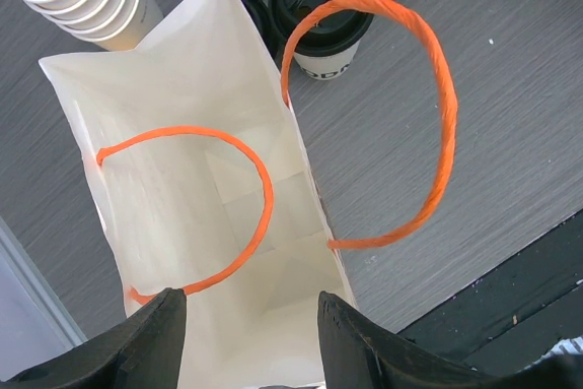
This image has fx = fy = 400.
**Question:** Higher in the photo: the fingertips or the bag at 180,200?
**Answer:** The bag at 180,200 is higher in the photo.

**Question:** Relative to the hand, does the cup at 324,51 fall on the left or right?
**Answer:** That's right.

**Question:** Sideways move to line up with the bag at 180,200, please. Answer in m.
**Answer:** 0.059 m left to line up with the bag at 180,200.

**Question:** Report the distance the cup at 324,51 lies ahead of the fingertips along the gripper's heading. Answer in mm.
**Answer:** Still 256 mm.

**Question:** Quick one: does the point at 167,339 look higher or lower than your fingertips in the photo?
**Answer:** In the photo, the point at 167,339 appears lower than the fingertips.

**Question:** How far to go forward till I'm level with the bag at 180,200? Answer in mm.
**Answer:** Estimated 155 mm.

